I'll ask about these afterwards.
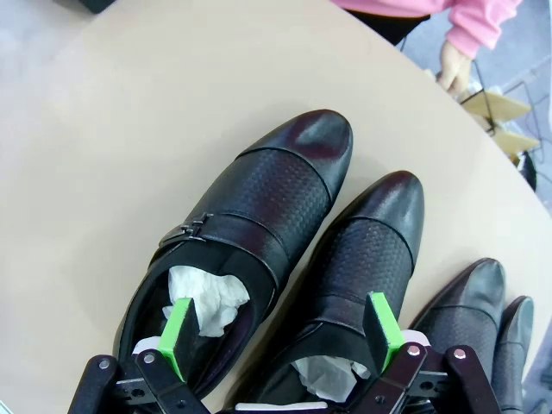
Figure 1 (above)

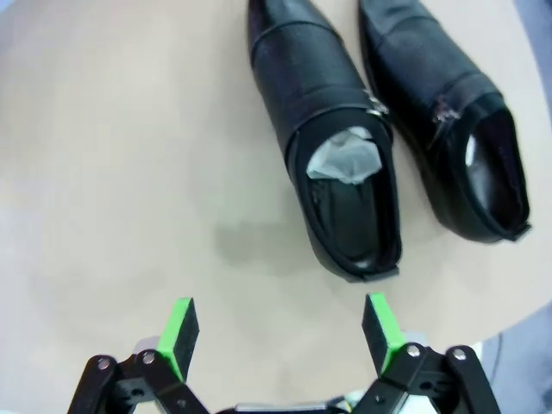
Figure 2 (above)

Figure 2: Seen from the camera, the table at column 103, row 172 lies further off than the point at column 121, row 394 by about 19.0 centimeters.
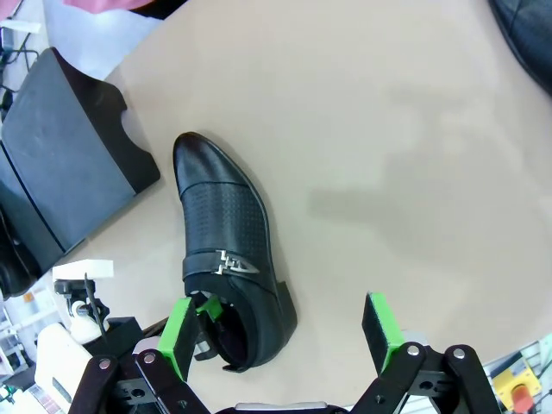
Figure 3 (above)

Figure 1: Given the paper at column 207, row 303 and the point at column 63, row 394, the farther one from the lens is the point at column 63, row 394.
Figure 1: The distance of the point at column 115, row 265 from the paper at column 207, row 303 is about 11.5 centimeters.
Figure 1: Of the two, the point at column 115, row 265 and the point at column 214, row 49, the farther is the point at column 214, row 49.
